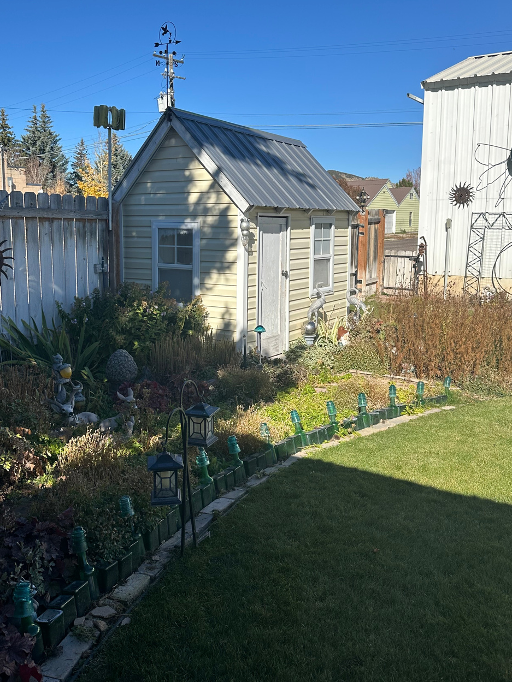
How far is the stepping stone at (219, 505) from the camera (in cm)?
463.3
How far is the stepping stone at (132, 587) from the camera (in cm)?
359.4
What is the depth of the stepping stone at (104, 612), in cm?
335.5
